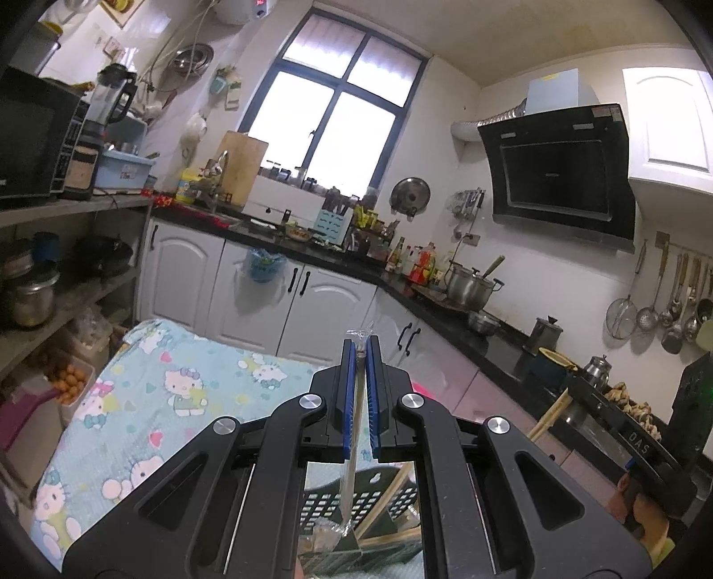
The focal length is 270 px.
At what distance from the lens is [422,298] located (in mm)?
1199

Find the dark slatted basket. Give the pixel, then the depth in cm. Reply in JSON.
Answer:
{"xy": [329, 503], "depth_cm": 22.3}

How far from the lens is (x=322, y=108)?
1715 millimetres

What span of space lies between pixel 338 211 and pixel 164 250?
1143 mm

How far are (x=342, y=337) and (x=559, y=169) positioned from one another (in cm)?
139.4

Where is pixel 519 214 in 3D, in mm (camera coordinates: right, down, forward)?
(860, -367, 1227)

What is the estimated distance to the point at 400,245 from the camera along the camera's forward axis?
190.7 centimetres

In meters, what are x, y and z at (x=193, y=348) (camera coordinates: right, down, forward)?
(-0.357, 0.143, 0.516)

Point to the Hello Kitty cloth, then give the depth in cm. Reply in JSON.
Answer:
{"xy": [178, 401], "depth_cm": 36.4}

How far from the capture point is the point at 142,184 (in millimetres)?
899

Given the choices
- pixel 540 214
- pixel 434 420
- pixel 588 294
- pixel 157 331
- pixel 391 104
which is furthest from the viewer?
pixel 391 104

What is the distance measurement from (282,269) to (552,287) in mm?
1297

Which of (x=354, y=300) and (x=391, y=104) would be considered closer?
(x=354, y=300)

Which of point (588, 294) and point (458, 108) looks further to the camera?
point (458, 108)

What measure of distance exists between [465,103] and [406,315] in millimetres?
1970

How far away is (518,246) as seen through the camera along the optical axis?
1305 millimetres

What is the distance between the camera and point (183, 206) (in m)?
1.127

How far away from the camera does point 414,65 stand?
1.785 meters

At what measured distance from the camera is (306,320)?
1400 millimetres
